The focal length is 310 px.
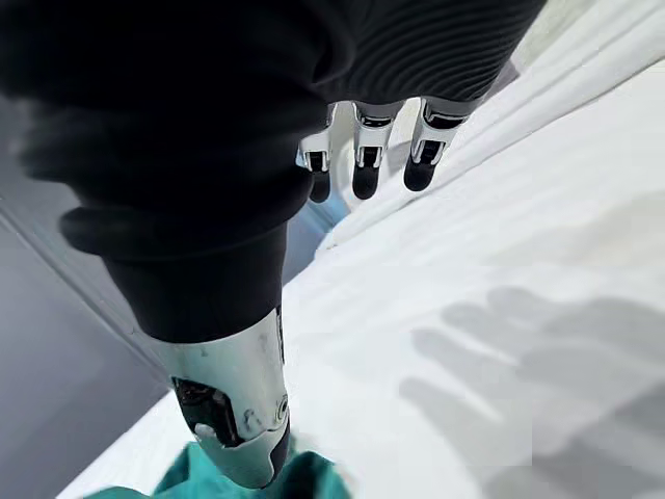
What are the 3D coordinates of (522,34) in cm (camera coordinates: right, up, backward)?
(4.9, 5.7, -7.7)

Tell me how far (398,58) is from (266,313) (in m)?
0.067

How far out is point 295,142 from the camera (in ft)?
0.203

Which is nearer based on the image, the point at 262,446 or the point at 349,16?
the point at 349,16

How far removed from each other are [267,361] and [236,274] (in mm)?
25

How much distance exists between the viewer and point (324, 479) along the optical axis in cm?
15.4

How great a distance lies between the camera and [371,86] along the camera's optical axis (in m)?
0.083

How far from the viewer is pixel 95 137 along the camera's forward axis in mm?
43

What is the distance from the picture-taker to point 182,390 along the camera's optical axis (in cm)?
7.0

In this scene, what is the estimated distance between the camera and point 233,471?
0.274ft

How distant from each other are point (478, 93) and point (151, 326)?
110 mm

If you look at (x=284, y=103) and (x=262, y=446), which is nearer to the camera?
(x=284, y=103)

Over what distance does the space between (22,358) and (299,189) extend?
4.013 feet

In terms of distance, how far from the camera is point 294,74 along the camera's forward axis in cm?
5.0

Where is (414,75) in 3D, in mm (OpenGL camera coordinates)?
(24, 49, -83)

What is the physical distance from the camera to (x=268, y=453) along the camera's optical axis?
84mm

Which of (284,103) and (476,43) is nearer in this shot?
(284,103)

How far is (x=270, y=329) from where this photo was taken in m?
0.073

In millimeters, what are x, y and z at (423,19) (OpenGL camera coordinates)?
(21, 51, -65)
